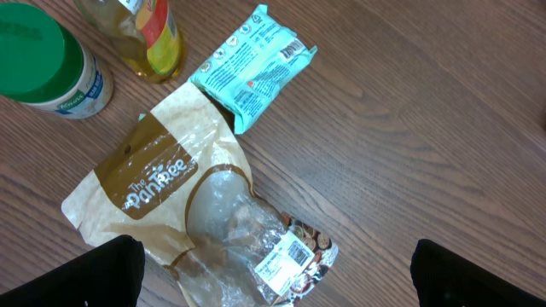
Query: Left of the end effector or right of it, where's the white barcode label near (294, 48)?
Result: right
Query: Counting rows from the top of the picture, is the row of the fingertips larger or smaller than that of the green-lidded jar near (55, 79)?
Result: larger
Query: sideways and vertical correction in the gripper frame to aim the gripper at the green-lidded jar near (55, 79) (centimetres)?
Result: left by 15.5 cm; up by 3.4 cm
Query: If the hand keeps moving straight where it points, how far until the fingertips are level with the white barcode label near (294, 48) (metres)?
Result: 0.233 m
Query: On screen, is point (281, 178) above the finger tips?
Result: yes
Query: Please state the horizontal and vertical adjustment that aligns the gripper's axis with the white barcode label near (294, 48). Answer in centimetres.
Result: right by 2.2 cm; up by 4.5 cm
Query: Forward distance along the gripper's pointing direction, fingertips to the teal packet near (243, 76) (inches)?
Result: 8.1 in
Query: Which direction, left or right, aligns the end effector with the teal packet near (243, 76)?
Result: left
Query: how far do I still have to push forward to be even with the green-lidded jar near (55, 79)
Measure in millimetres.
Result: 128 mm
